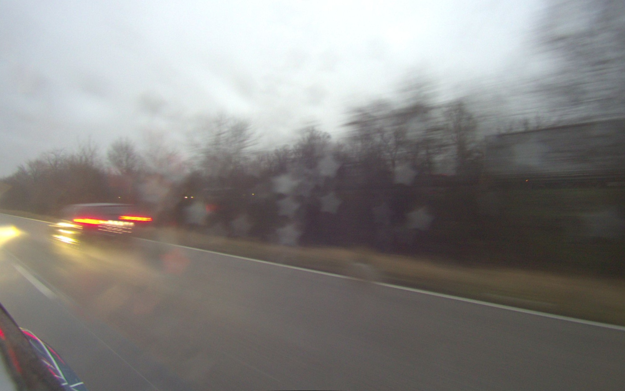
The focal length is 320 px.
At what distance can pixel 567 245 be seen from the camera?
7311 mm

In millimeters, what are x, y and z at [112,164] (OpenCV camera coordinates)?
(-20335, -2993, 33838)

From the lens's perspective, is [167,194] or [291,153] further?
[167,194]

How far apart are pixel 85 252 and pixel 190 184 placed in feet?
35.4

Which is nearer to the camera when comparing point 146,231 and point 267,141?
point 146,231

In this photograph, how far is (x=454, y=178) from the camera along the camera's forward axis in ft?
31.2

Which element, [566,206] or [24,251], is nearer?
[566,206]

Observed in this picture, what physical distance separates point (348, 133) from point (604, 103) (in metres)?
8.87

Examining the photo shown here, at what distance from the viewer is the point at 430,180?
31.9 ft

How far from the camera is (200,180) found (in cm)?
2066

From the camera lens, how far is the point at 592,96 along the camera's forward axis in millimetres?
7469

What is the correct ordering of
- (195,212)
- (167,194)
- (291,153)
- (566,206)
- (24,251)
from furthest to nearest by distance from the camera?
1. (167,194)
2. (195,212)
3. (291,153)
4. (24,251)
5. (566,206)

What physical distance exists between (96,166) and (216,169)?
2231cm

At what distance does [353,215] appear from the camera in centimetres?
1269

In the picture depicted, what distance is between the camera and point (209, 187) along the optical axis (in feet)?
61.2

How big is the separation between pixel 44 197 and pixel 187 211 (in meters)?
38.6

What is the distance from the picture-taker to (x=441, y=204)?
9.58 metres

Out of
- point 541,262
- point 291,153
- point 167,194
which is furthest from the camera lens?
point 167,194

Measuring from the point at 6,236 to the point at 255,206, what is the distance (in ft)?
35.9

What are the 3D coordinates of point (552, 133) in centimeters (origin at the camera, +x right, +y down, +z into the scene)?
(557, -134, 740)

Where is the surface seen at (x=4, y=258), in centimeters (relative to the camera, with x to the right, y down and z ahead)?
(-797, 165, 854)

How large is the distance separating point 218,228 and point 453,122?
37.8 feet

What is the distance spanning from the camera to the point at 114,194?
101 feet
